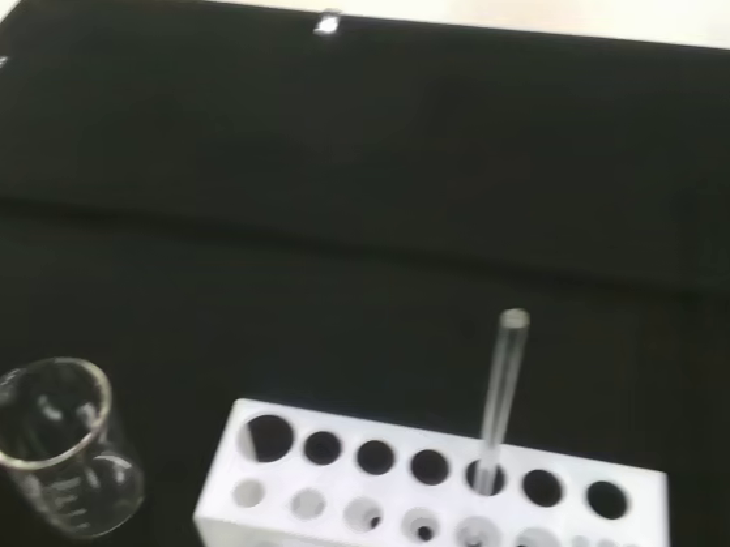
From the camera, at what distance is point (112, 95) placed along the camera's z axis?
0.774 metres

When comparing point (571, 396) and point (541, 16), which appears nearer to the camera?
point (571, 396)

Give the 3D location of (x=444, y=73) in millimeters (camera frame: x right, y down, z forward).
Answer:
(79, -198, 794)

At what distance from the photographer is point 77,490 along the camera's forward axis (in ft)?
1.432

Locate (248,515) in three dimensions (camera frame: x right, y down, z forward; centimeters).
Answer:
(-5.7, 11.9, 39.3)

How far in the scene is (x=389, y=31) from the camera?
84.6 centimetres

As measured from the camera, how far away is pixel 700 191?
0.675 metres

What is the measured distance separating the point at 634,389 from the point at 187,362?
0.309 metres

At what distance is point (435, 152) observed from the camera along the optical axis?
0.714 meters

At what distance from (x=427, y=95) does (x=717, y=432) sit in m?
0.408

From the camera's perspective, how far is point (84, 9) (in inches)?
34.68

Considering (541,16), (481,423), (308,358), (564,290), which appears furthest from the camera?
(541,16)

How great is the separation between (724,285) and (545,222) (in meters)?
0.141

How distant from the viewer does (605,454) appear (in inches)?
20.08

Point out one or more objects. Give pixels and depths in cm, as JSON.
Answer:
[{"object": "rack", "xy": [440, 518], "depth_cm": 39.0}, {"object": "rod", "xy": [500, 390], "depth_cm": 30.8}]

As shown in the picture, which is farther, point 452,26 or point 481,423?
point 452,26

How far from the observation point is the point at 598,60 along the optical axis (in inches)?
31.66

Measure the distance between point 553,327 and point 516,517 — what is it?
217 mm
